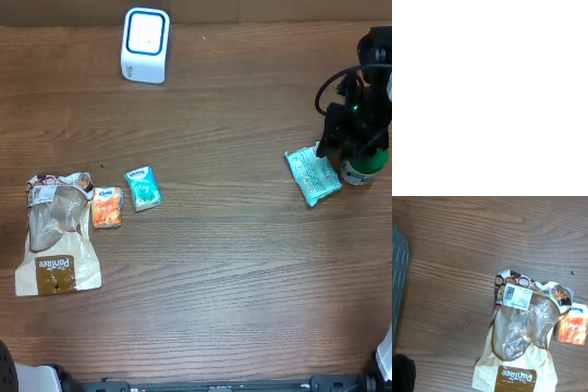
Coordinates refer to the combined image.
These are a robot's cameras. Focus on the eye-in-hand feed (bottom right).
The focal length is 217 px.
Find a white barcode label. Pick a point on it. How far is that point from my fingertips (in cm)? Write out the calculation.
Where the fingertips would meet: pixel (513, 368), depth ≈ 9.5 cm
White barcode label: pixel (515, 295), depth ≈ 37.8 cm
Ahead = object depth - fingertip depth = 37.8 - 9.5 = 28.3 cm
Right of the fingertips ≈ 0.1 cm
Down from the fingertips ≈ -2.6 cm
Straight-line distance = √(ahead² + right² + down²) = √(28.3² + 0.1² + (-2.6)²) = 28.4 cm
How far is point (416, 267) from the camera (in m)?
0.39
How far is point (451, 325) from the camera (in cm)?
39.6
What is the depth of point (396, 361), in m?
0.09
